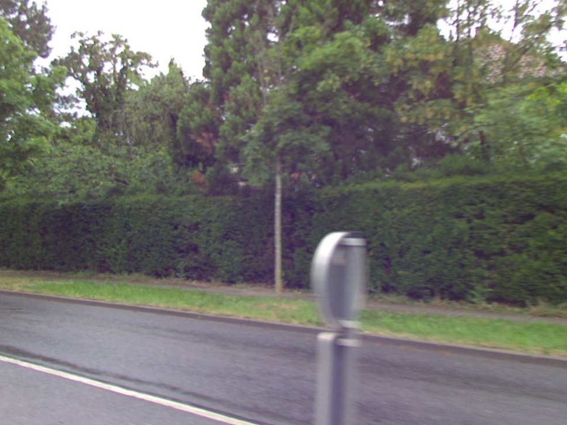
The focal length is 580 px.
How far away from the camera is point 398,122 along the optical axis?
39.4ft

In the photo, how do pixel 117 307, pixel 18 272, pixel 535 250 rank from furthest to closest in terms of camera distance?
pixel 18 272 > pixel 117 307 > pixel 535 250

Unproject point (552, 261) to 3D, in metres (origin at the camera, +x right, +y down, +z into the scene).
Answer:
(4.33, 0.77, 9.62)

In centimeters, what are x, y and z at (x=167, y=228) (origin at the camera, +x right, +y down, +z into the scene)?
(-301, 41, 1491)

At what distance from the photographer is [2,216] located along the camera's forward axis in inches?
768

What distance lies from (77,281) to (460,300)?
10754mm

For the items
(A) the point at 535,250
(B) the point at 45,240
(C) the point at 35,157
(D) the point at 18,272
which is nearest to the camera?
(A) the point at 535,250

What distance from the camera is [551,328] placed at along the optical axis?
26.1 ft

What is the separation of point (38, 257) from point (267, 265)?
30.1ft

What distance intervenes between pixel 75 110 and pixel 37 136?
29.1 feet

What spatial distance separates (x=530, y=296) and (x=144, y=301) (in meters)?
6.82

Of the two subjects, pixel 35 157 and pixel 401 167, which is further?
pixel 35 157

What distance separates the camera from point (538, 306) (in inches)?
384

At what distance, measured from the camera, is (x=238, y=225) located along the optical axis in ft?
44.5

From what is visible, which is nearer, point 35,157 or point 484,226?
point 484,226

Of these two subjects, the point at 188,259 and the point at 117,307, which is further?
the point at 188,259

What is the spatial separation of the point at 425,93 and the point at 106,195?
8913 millimetres

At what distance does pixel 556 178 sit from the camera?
9.69 metres

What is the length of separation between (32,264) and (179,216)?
7295mm

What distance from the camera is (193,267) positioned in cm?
1463

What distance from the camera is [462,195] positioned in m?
10.6

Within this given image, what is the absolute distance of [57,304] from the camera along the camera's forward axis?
11.8 m

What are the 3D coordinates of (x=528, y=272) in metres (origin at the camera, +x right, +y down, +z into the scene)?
(4.04, 0.96, 9.78)
